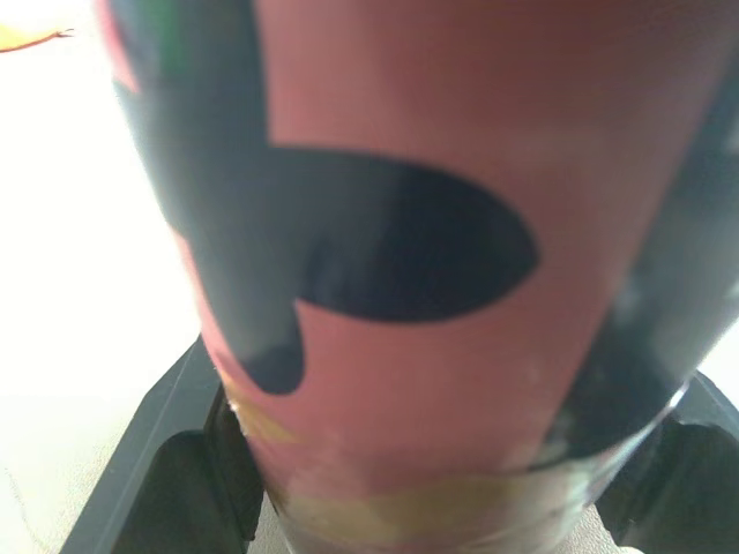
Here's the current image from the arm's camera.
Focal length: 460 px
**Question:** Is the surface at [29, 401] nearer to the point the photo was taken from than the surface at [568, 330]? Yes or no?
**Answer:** no

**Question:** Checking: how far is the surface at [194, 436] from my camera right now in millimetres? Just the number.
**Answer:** 59

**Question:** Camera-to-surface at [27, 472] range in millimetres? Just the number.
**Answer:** 92

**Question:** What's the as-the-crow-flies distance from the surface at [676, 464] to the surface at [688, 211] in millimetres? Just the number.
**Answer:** 38

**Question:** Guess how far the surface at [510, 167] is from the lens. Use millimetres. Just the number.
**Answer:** 40

